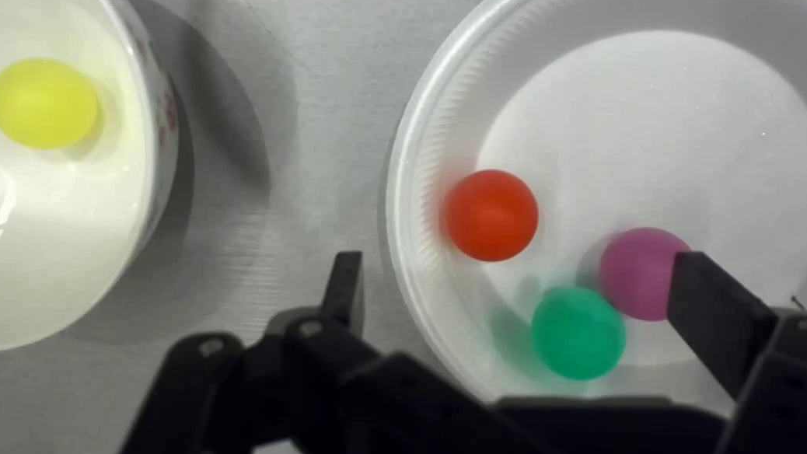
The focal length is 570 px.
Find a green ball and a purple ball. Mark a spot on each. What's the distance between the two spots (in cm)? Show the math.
Green ball: pixel (578, 334), depth ≈ 23.3 cm
Purple ball: pixel (639, 274), depth ≈ 22.9 cm
Gap across the image ≈ 3.4 cm
Depth gap = 23.3 − 22.9 = 0.4 cm
Straight-line distance = √(gap across the image² + depth gap²) = √(3.4² + 0.4²) = 3.4 cm
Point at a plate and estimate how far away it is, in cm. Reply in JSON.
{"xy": [658, 94], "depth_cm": 24.9}
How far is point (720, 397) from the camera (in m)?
0.251
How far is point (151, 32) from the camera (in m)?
0.271
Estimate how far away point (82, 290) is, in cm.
23.8
